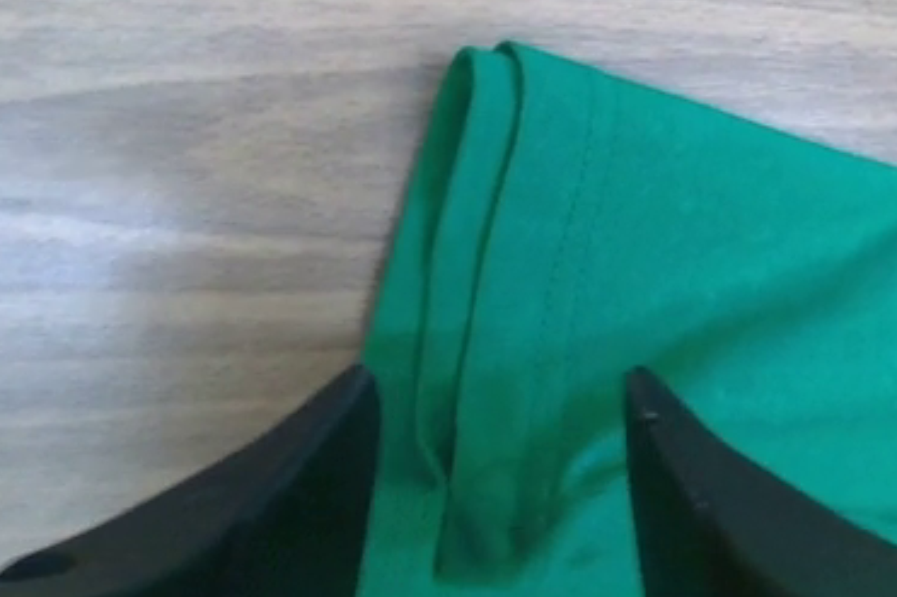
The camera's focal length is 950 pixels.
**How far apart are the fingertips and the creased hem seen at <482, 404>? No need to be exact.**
1 in

